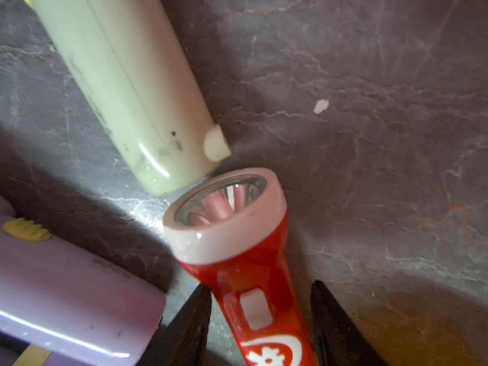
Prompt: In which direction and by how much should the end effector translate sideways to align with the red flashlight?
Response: left 1.1 centimeters

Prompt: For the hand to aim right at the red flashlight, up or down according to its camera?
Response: up

